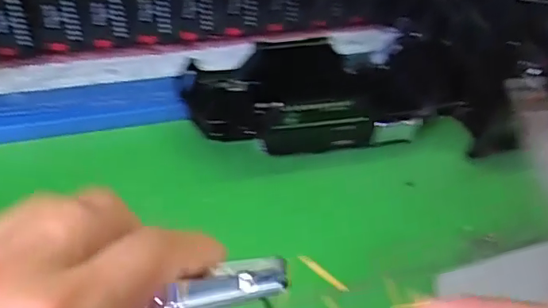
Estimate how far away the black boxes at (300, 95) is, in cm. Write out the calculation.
Opposite edges: (205, 137), (420, 118)
Real size: about 25.2 cm
Size in pixels = sqrt((420 - 205)^2 + (137 - 118)^2) = 216 px
Focal length: about 520 px
Depth = focal length * real size / size in pixels = 520 * 25.2 / 216 = 60.7 cm
